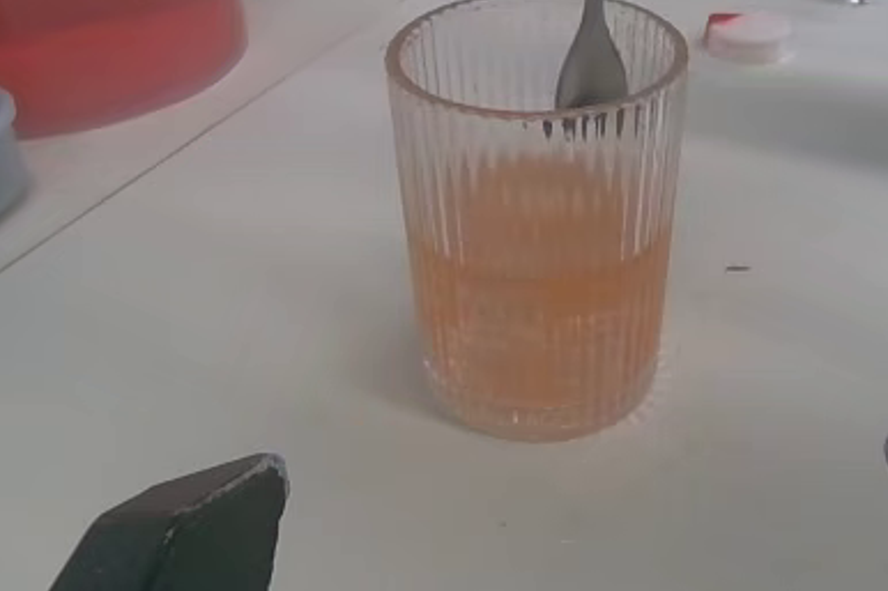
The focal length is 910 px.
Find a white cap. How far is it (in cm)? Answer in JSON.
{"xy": [748, 37], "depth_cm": 39.9}
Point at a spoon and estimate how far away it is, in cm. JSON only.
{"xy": [590, 79], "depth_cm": 23.0}
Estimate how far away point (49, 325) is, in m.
0.287
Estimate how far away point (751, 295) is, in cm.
27.7
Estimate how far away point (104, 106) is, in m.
0.376
